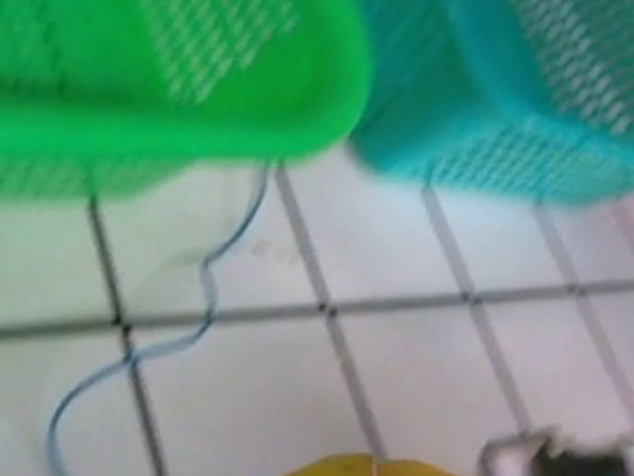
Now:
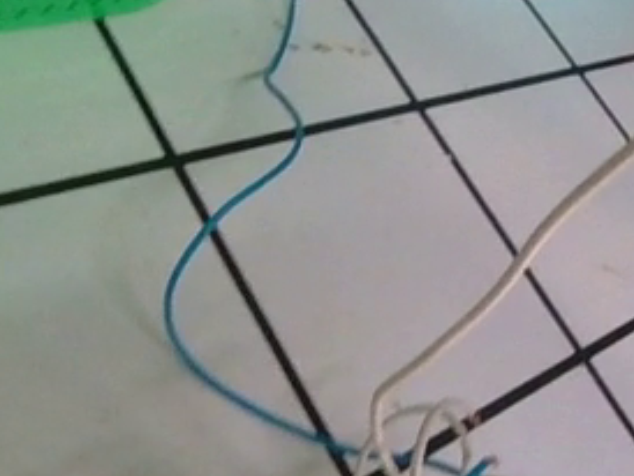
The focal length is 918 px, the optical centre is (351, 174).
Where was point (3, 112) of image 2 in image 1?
[0, 263]
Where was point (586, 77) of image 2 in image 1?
[474, 308]
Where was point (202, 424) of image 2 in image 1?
out of view
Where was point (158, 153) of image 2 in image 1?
[105, 316]
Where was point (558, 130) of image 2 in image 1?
[439, 351]
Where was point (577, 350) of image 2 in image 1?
out of view
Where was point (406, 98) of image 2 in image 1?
[315, 301]
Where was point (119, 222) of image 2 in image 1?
[66, 368]
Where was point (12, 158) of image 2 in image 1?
out of view
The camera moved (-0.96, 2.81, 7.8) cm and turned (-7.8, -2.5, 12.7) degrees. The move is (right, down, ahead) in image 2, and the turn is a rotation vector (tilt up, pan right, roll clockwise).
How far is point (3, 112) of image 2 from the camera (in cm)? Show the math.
Same point in image 1: (0, 263)
Lens distortion: small
Corrected for the turn = (0, 263) rotated by (7.8, 2.5, -12.7) degrees = (62, 207)
Parallax in y = 207 - 112 = 95 px
Pixels from centre = 207 - 174 = 33 px
Depth = (focal length × move down - pixels from centre × move ahead) / parallax = (918 × 2.81 - 33 × 7.8) / 95 = (2579.58 - 257.4) / 95 = 2322.18 / 95 = 24.4 cm
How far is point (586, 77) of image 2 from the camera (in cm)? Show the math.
Same point in image 1: (474, 308)
Lens distortion: small
Corrected for the turn = (474, 308) rotated by (7.8, 2.5, -12.7) degrees = (526, 149)
Parallax in y = 149 - 77 = 72 px
Pixels from centre = 149 - 174 = -25 px
Depth = (focal length × move down - pixels from centre × move ahead) / parallax = (918 × 2.81 - (-25) × 7.8) / 72 = (2579.58 - (-195)) / 72 = 2774.58 / 72 = 38.5 cm
